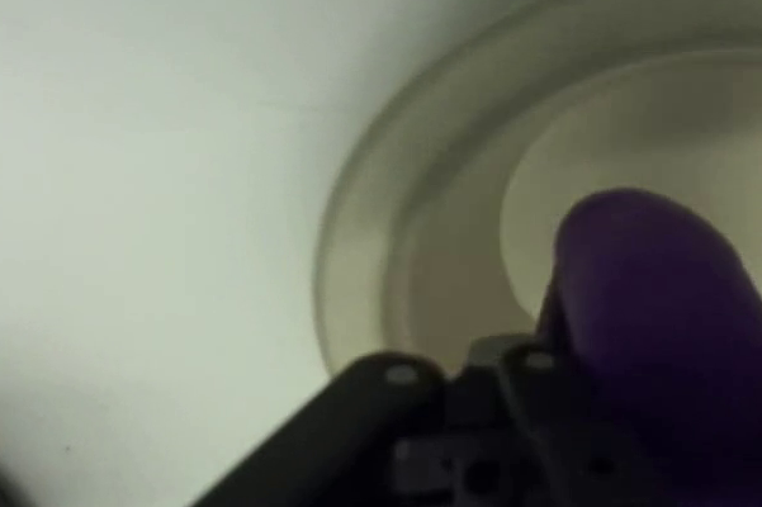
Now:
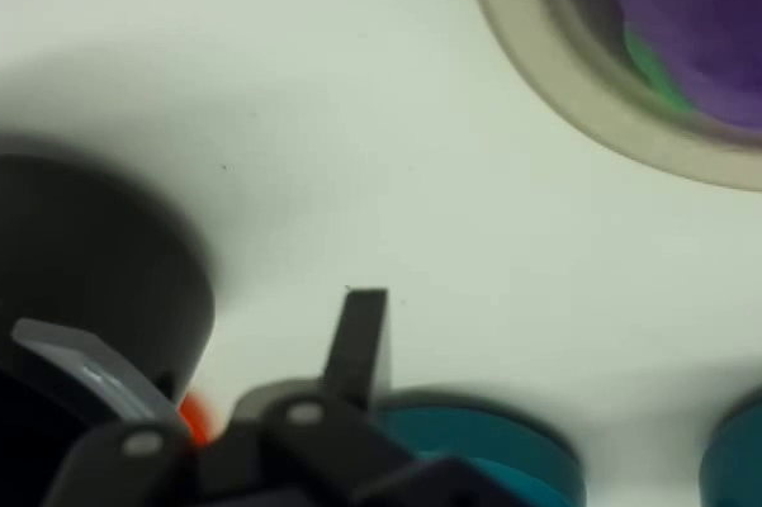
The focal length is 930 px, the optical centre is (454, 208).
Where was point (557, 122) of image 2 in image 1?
hidden
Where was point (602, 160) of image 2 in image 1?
hidden
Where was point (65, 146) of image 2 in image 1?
out of view
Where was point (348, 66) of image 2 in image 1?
[205, 373]
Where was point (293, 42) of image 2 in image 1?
[148, 346]
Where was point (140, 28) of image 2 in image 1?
out of view
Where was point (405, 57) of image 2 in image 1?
[265, 373]
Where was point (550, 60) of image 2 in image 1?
hidden
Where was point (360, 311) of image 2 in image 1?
on the gripper
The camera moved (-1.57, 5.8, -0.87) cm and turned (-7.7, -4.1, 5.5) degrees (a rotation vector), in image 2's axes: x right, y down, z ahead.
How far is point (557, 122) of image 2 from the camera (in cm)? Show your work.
Same point in image 1: hidden, so can't triangulate
Depth by eye: about 28.1 cm
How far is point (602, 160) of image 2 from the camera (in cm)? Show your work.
Same point in image 1: hidden, so can't triangulate
Depth by eye: about 29.0 cm
